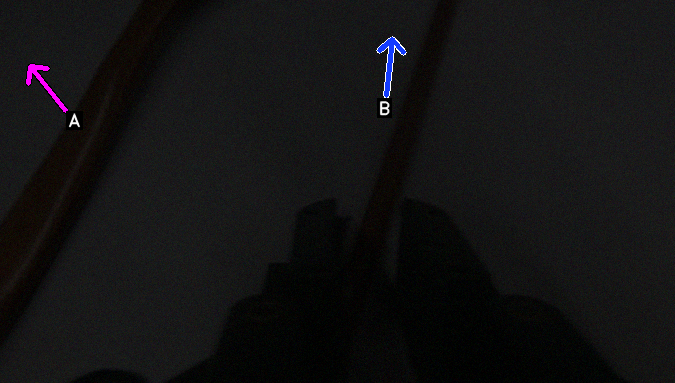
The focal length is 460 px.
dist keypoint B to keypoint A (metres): 0.106
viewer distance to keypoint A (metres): 0.133
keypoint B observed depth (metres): 0.137
